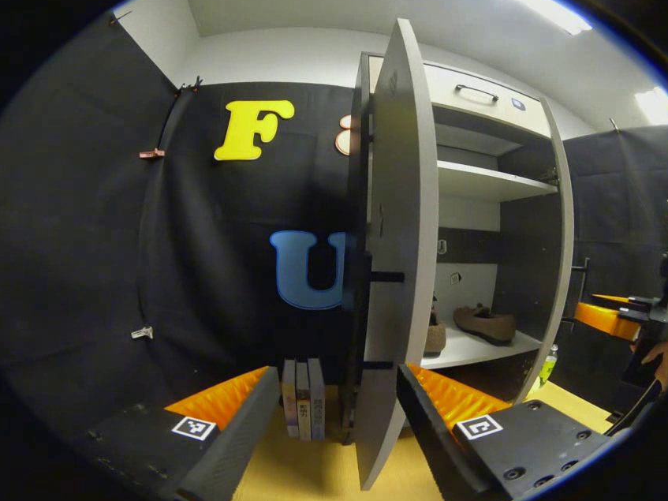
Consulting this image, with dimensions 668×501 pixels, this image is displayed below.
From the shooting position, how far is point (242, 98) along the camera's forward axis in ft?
2.652

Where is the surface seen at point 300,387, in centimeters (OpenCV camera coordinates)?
(-7.8, 36.0, 50.1)

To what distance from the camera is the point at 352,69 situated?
3.066ft

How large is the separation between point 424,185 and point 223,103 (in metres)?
1.010

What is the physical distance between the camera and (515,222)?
642 mm

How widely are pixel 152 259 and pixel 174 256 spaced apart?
89mm

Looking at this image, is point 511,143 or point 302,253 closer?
point 511,143

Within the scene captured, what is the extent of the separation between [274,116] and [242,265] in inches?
26.68

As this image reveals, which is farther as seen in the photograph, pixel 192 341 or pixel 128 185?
pixel 192 341

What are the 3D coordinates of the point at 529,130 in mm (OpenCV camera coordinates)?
(510, -358, 437)

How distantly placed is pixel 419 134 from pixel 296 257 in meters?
0.793

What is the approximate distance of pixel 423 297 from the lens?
185 millimetres

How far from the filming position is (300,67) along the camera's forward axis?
86.6 cm

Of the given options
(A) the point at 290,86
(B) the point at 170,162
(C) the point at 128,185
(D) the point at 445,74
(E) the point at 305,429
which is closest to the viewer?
(D) the point at 445,74

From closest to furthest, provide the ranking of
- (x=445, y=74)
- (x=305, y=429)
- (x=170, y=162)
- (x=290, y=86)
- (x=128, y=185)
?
(x=445, y=74) < (x=305, y=429) < (x=128, y=185) < (x=170, y=162) < (x=290, y=86)

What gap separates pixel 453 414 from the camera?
77 mm

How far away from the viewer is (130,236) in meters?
0.634

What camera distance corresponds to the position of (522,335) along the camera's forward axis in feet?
1.751

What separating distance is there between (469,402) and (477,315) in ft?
2.084

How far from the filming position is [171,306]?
0.786 meters

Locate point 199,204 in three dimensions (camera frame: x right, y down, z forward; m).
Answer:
(-0.484, -0.187, 0.801)

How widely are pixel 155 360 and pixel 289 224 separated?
31.87 inches

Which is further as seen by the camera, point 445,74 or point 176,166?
point 176,166
